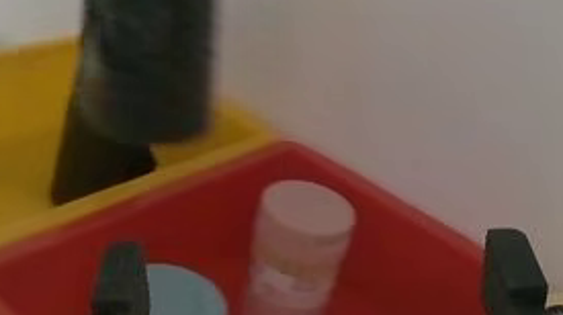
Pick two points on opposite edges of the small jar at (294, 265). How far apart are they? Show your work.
Real size ≈ 4.5 cm
Edge pixels: (253, 255), (336, 276)
Size in pixels = sqrt((336 - 253)^2 + (276 - 255)^2) = 86 px
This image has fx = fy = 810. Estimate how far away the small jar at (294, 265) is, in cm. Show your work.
Distance = focal length * real size / size in pixels = 810 * 4.5 / 86 = 42.4 cm
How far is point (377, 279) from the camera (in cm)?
48.3
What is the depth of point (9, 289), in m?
0.357
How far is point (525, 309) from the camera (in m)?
0.156
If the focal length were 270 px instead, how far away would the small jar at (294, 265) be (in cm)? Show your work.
Distance = focal length * real size / size in pixels = 270 * 4.5 / 86 = 14.1 cm
